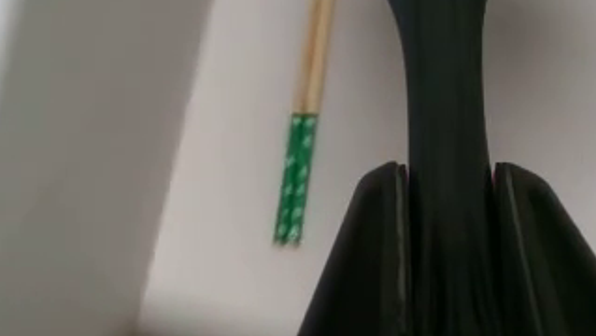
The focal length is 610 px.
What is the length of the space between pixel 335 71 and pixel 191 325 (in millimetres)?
166

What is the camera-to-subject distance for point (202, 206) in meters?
0.360

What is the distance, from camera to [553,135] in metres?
0.296

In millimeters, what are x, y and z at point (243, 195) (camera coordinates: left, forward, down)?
(28, 353, 15)

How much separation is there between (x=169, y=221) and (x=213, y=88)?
79 millimetres

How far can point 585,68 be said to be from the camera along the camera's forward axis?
289 millimetres

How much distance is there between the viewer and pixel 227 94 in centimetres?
34.9

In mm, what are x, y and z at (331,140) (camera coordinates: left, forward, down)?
(-20, 333, -14)

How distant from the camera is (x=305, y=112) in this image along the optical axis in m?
0.336

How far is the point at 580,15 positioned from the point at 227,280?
23.8cm

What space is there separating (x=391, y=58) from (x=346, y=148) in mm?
53

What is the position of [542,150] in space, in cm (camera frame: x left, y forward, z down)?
(-12.5, 29.7, -0.9)

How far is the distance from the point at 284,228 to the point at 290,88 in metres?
0.076

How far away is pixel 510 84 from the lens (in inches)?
11.86

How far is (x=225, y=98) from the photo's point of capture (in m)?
0.350

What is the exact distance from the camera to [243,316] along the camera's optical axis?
35.4 cm

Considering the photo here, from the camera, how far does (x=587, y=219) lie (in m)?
0.293
